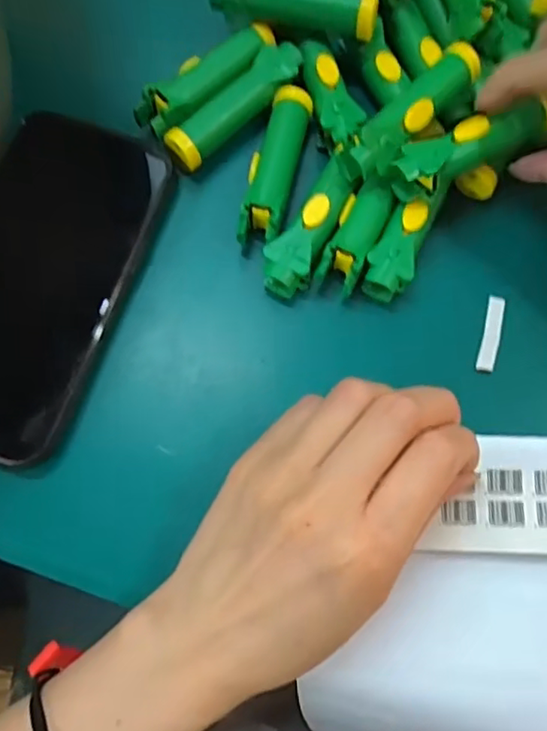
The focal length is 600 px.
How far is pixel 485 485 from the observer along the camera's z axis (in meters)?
0.25

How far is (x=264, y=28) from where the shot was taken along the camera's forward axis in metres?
0.31

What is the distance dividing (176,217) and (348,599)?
195 mm

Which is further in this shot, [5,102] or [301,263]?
[5,102]

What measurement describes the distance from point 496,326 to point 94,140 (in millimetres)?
220

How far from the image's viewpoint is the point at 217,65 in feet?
0.99

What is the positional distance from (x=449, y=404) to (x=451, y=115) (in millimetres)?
151

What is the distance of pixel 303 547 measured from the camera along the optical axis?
190 mm

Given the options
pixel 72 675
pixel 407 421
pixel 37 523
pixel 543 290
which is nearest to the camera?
pixel 407 421

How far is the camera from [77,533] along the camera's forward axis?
0.861 feet

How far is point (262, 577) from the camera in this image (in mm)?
199

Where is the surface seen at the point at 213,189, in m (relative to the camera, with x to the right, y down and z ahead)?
(-0.030, -0.088, 0.304)

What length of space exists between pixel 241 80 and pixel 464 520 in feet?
0.76

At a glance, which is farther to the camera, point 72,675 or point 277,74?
point 277,74

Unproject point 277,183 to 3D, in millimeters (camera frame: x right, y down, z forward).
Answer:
(2, -86, 287)

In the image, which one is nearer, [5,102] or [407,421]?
[407,421]

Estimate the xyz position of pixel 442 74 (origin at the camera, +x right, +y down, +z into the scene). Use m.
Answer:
(0.080, -0.136, 0.283)

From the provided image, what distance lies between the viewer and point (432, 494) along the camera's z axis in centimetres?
19.6

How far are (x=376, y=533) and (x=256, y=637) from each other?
2.24 inches

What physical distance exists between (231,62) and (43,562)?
251 millimetres

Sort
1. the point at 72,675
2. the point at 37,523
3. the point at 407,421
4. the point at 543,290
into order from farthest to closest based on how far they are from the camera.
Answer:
the point at 543,290
the point at 37,523
the point at 72,675
the point at 407,421

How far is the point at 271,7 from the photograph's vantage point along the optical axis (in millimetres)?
297

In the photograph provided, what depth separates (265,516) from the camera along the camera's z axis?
202mm
